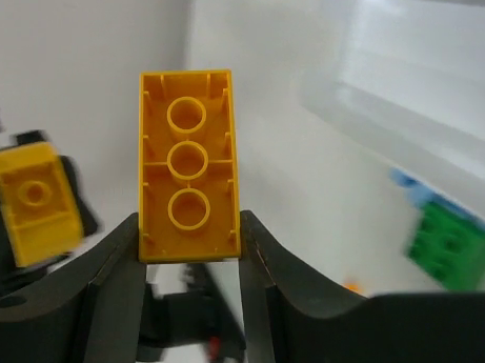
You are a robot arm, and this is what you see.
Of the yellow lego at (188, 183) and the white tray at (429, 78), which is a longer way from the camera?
white tray
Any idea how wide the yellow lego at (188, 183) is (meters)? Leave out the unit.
0.030
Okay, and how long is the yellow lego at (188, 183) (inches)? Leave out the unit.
2.4
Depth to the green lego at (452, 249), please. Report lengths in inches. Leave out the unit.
7.3
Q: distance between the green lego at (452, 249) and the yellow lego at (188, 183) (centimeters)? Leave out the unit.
13.5
